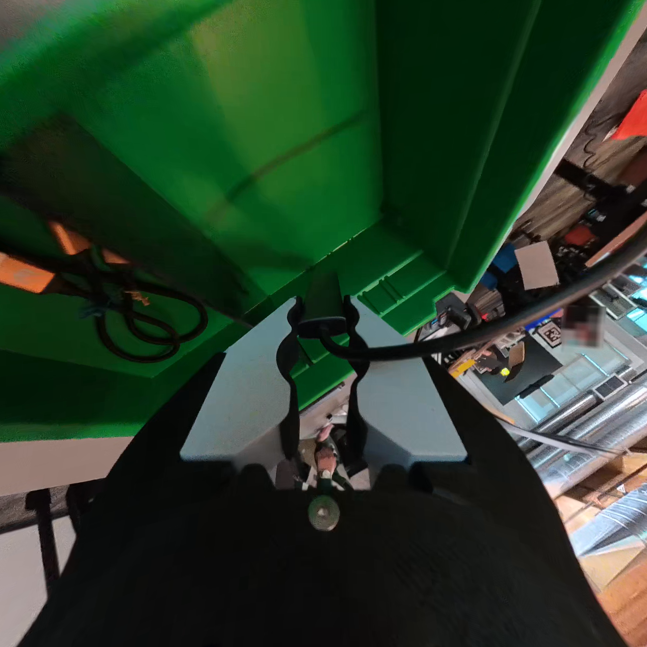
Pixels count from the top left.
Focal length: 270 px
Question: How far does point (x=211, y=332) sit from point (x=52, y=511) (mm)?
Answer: I'd say 3193 millimeters.

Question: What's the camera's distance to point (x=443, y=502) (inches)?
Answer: I'd estimate 2.0 inches.

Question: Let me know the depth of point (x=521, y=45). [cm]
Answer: Point (x=521, y=45) sits about 9.2 centimeters away.

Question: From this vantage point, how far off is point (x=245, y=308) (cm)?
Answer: About 24.0 centimeters from the camera.

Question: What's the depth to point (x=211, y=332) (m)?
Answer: I'd estimate 0.246 meters.

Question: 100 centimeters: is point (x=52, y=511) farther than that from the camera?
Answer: Yep

